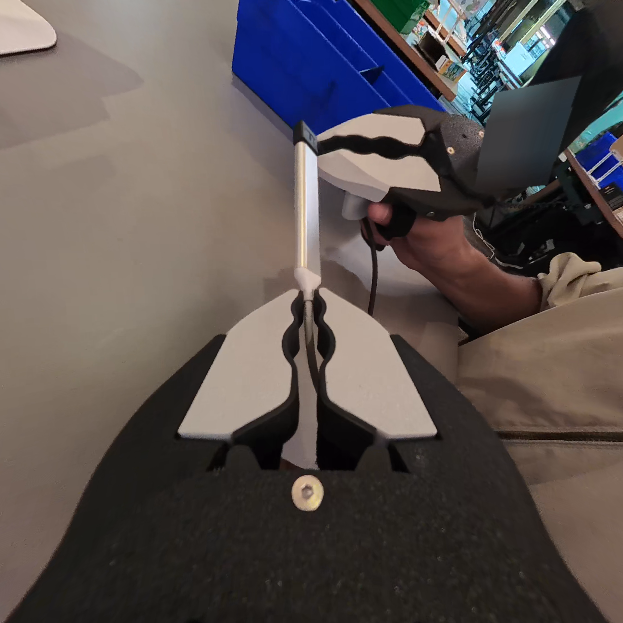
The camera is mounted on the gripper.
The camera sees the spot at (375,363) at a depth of 83 mm.
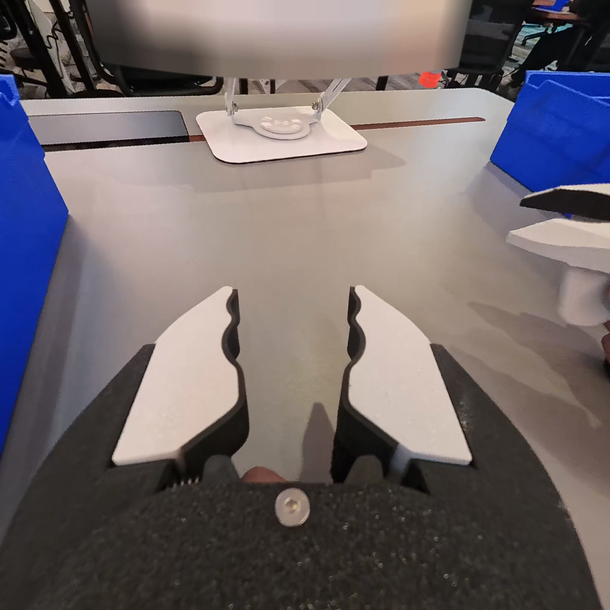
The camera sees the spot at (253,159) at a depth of 362 mm.
